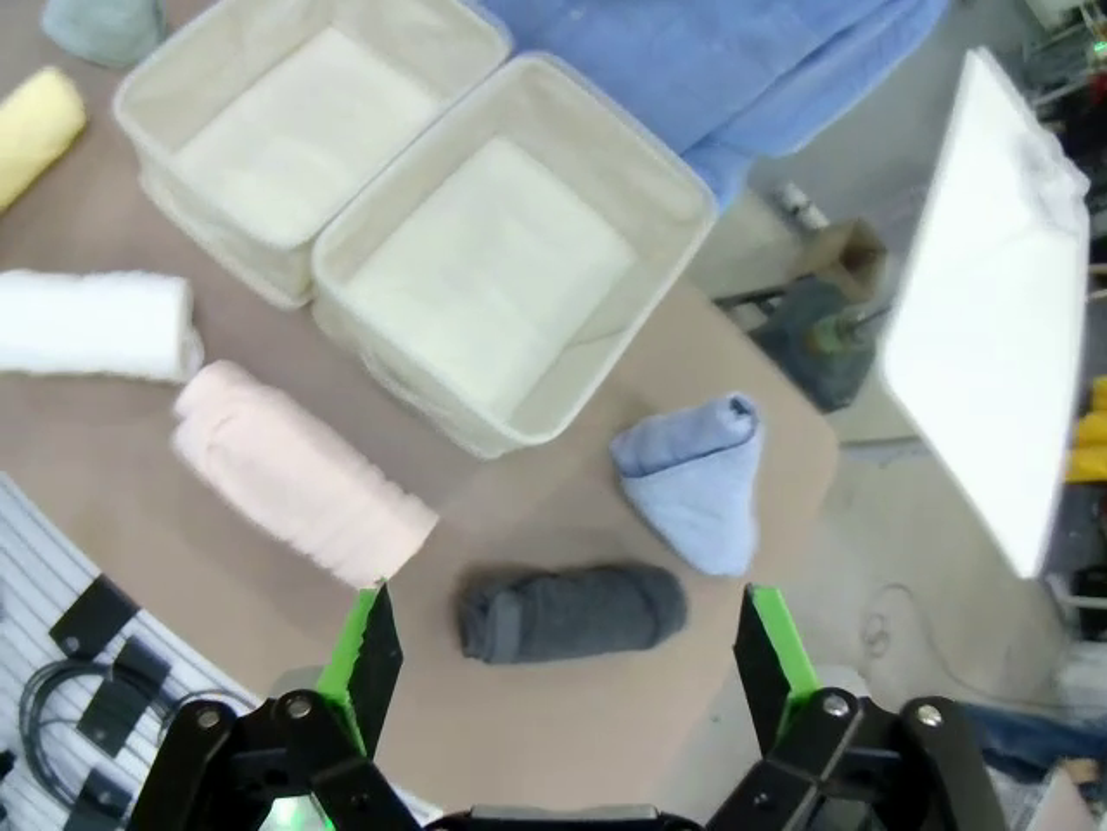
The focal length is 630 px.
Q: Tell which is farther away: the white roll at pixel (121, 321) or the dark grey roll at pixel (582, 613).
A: the dark grey roll
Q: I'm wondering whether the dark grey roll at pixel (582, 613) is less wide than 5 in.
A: yes
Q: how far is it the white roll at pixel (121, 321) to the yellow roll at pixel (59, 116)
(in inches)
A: approx. 9.3 in
